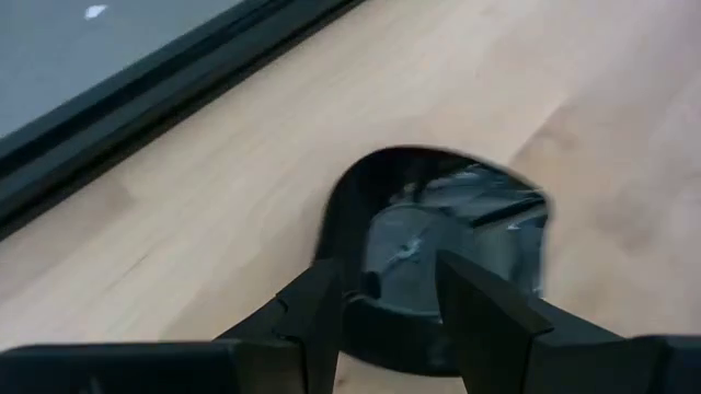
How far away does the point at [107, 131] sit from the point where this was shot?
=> 13.5 centimetres
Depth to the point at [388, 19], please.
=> 18.3 centimetres
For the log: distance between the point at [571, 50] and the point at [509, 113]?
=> 6.2 centimetres
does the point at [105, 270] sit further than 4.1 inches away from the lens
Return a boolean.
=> true
